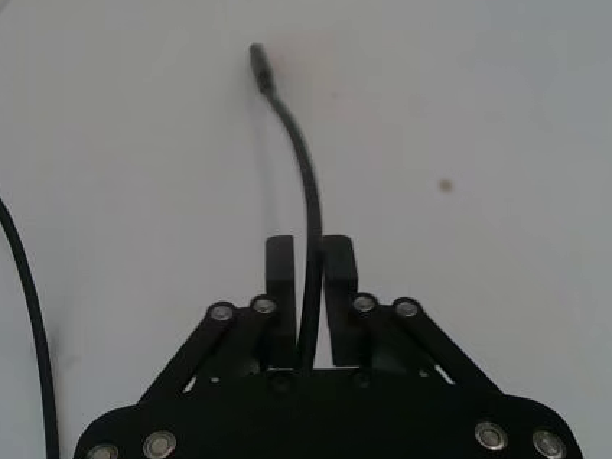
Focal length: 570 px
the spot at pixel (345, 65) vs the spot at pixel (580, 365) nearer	the spot at pixel (580, 365)
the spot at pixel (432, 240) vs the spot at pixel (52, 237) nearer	the spot at pixel (432, 240)
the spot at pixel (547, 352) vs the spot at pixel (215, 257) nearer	the spot at pixel (547, 352)
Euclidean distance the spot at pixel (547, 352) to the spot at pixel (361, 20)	16.9 cm
